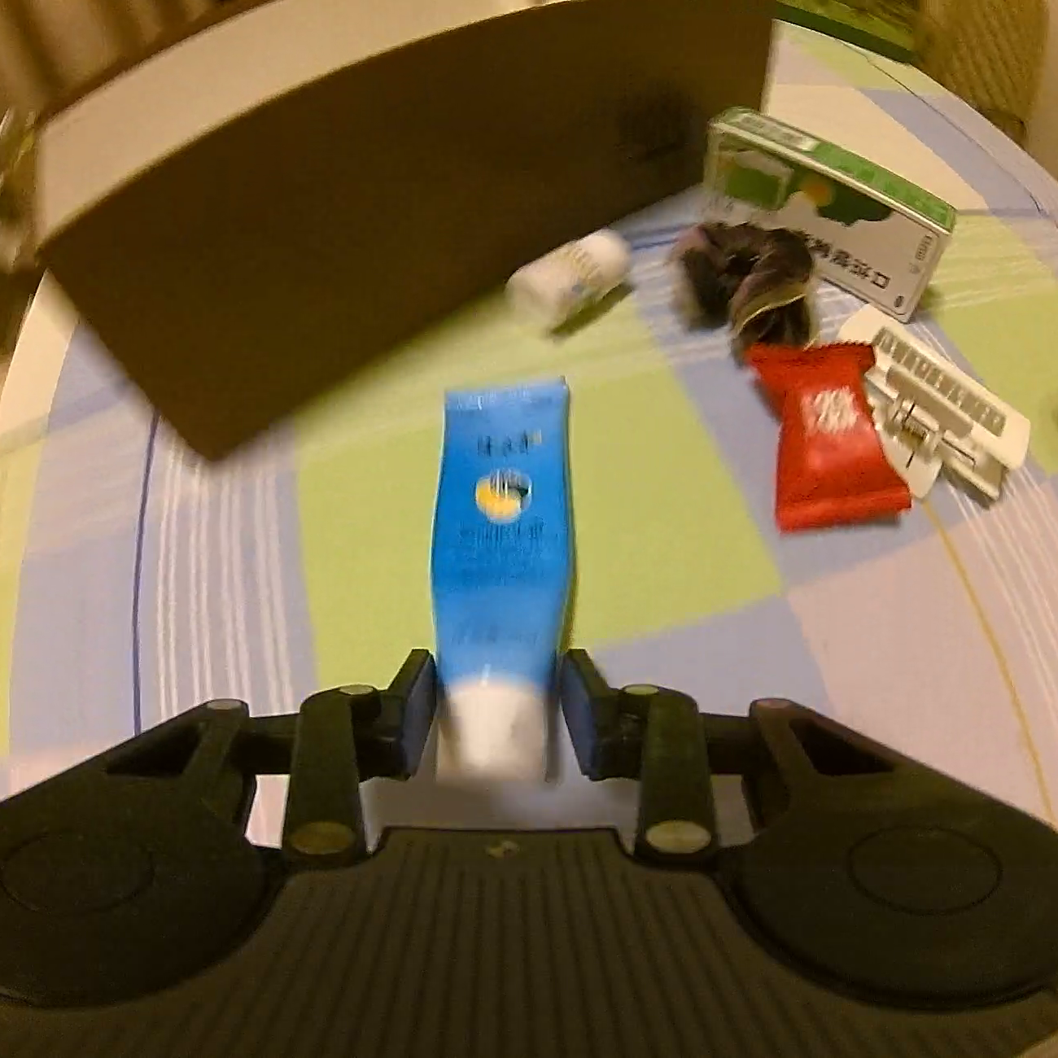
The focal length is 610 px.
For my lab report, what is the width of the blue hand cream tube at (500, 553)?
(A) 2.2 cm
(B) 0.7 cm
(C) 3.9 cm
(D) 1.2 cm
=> C
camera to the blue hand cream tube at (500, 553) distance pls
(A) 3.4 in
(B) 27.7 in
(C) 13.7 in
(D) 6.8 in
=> D
